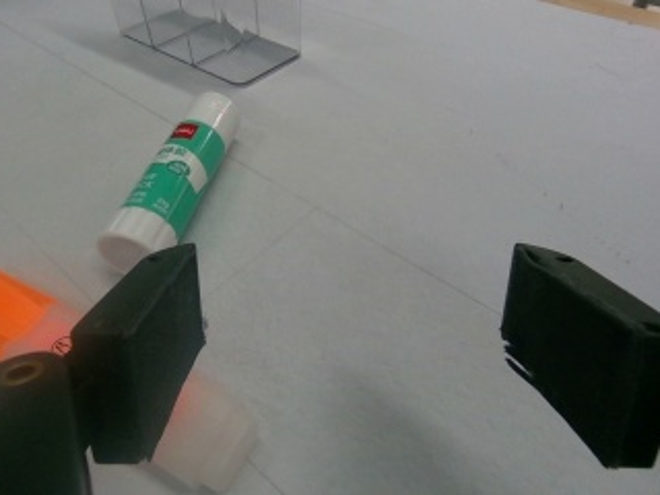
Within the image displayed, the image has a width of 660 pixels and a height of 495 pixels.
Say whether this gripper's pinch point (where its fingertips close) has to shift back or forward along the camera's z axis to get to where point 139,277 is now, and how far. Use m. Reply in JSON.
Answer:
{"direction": "back", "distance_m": 0.032}

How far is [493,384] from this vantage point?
147 millimetres

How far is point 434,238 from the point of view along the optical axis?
188 mm

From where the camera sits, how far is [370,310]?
16.4 cm

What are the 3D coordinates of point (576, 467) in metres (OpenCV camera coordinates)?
(0.071, 0.063, 0.131)

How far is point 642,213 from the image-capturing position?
0.202 meters

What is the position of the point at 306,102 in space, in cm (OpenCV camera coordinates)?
(-1.4, -8.4, 25.7)

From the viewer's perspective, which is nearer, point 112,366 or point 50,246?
point 112,366

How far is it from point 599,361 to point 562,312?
1.1 centimetres

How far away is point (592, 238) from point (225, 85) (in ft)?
0.693

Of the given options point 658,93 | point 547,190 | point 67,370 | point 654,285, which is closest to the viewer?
point 67,370

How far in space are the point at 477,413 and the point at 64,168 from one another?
0.210 metres

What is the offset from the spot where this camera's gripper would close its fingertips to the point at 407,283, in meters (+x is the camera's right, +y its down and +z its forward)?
(0.025, 0.007, 0.060)

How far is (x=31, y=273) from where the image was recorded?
0.559ft

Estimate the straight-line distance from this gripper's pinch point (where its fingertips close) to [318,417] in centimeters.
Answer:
5.3

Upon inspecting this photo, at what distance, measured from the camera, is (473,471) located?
0.129 m

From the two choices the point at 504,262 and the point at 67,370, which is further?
the point at 504,262

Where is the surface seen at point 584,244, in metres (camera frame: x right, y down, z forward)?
(0.105, -0.001, 0.189)

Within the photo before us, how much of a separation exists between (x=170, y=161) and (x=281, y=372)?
0.310 ft

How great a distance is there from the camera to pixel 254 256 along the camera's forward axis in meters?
0.179

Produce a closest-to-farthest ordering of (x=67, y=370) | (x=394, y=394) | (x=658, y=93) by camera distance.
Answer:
(x=67, y=370), (x=394, y=394), (x=658, y=93)

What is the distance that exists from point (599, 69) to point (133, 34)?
12.14 inches

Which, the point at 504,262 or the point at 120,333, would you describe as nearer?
the point at 120,333

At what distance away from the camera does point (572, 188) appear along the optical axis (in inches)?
8.35

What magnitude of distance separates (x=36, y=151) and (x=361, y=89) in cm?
18.0

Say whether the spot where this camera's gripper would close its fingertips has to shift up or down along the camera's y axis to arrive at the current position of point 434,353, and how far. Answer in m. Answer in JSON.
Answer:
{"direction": "down", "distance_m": 0.030}

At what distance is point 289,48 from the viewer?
28.1 cm
